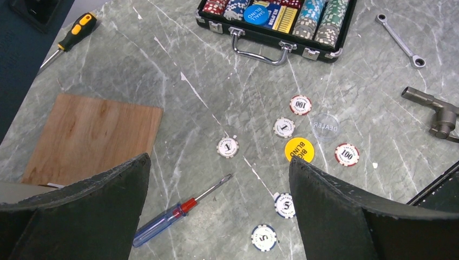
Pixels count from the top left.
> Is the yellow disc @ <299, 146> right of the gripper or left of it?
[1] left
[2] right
2
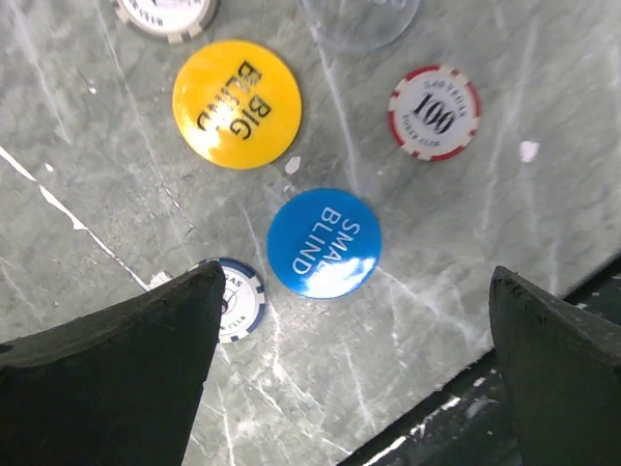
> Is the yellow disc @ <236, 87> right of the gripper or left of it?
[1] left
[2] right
1
